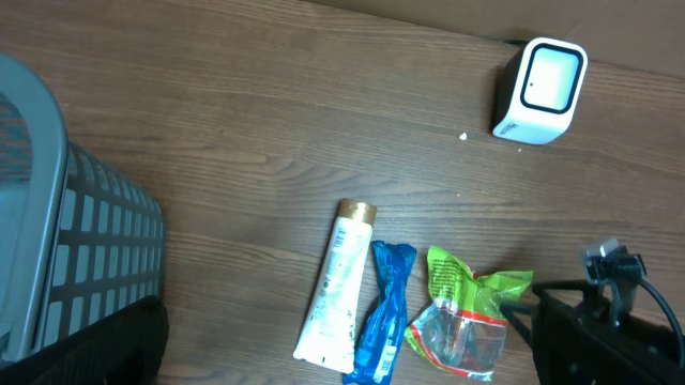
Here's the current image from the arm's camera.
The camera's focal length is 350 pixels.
**The scanner: how long? No need to be exact. Tell me briefly.**
The physical length of the scanner comes to roughly 6 in.

**Give your best guess for how wide the scanner is. No need to be exact. Tell me briefly.**
The physical width of the scanner comes out to 4 in.

**depth of the grey slatted basket
No need to be exact. Tell me briefly.**
The distance from the camera to the grey slatted basket is 9 in.

